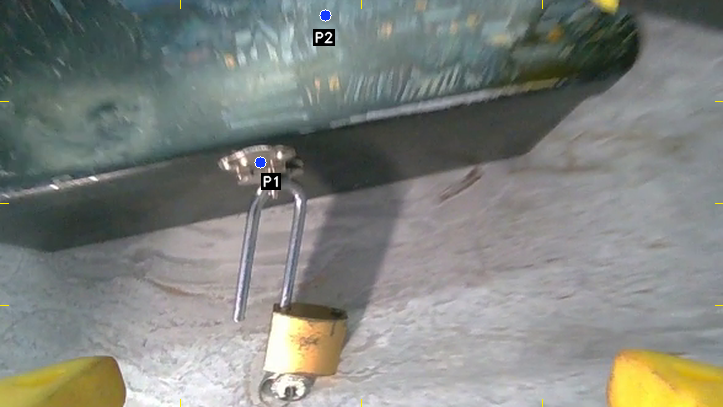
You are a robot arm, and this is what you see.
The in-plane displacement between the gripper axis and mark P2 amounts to 1.1 cm to the left and 5.9 cm up.
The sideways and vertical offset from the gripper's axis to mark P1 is 3.0 cm to the left and 1.9 cm up.
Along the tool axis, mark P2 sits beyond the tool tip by 8.6 cm.
